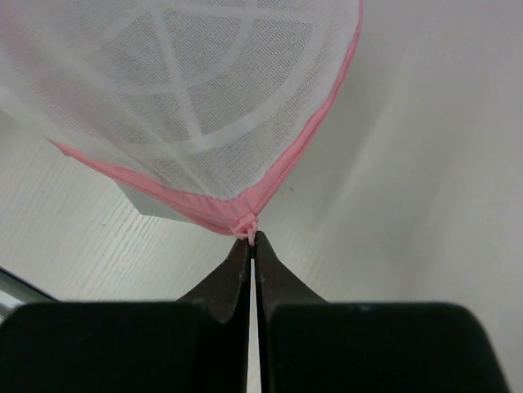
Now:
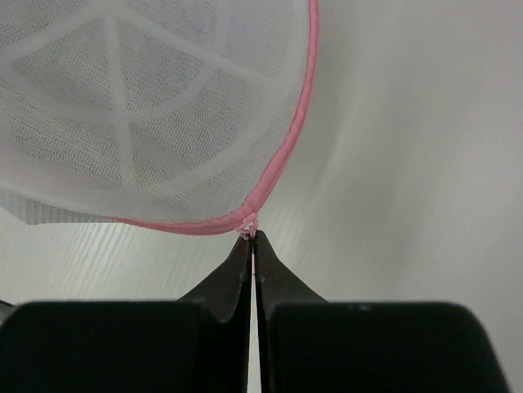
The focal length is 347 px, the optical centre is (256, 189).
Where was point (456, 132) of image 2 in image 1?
[522, 192]
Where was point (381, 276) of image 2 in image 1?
hidden
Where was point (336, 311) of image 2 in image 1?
on the gripper
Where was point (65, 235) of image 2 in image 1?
[143, 254]
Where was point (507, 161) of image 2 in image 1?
out of view
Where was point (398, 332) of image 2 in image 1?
on the gripper
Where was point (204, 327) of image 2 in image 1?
on the gripper
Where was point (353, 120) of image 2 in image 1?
[423, 172]
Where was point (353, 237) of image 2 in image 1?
[415, 285]
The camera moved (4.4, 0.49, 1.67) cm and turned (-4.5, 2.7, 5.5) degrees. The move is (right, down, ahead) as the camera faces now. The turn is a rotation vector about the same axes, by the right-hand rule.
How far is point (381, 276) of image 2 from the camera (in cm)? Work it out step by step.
Same point in image 1: hidden, so can't triangulate
Estimated depth: about 27.1 cm
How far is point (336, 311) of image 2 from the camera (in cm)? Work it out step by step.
Same point in image 1: it moves with the camera, so can't triangulate
Estimated depth: about 3.4 cm
